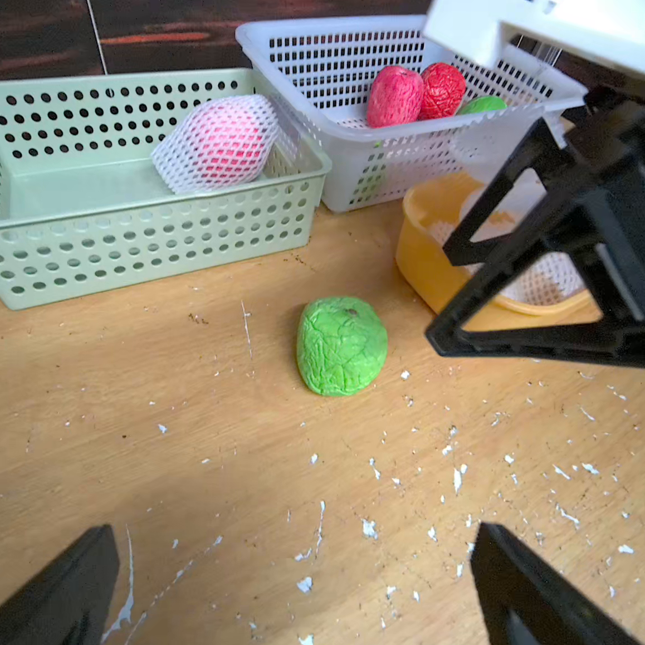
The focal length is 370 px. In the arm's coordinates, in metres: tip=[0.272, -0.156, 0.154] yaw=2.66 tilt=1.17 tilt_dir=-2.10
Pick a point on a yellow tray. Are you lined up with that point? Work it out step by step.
Yellow tray: at (428, 278)
Spot straight below the gripper: (258, 613)
Gap right in the image ~ 0.134 m
Gap up in the image ~ 0.221 m
Image right, in the arm's axes = (cos(yaw), sin(yaw)) = (cos(2.66), sin(2.66)) = (-0.886, 0.463)
Image up, in the arm's axes = (-sin(yaw), cos(yaw)) = (-0.463, -0.886)
Move = gap right * image right + gap up * image up = 0.134 * (-0.886, 0.463) + 0.221 * (-0.463, -0.886) = (-0.221, -0.134) m
New position = tip + move = (0.272, -0.156) + (-0.221, -0.134) = (0.051, -0.290) m
Distance to move = sqrt((-0.221)**2 + (-0.134)**2) = 0.258 m
Lined up (within 0.02 m)? 0.258 >= 0.02, so no
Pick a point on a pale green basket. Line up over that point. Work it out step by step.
Pale green basket: at (76, 223)
Spot straight below the gripper: (258, 613)
Gap right in the image ~ -0.141 m
Gap up in the image ~ 0.199 m
Image right, in the arm's axes = (cos(yaw), sin(yaw)) = (cos(2.66), sin(2.66)) = (-0.886, 0.463)
Image up, in the arm's axes = (-sin(yaw), cos(yaw)) = (-0.463, -0.886)
Move = gap right * image right + gap up * image up = -0.141 * (-0.886, 0.463) + 0.199 * (-0.463, -0.886) = (0.033, -0.242) m
New position = tip + move = (0.272, -0.156) + (0.033, -0.242) = (0.305, -0.398) m
Distance to move = sqrt(0.033**2 + (-0.242)**2) = 0.244 m
Lined up to begin with (within 0.02 m)? 0.244 >= 0.02, so no
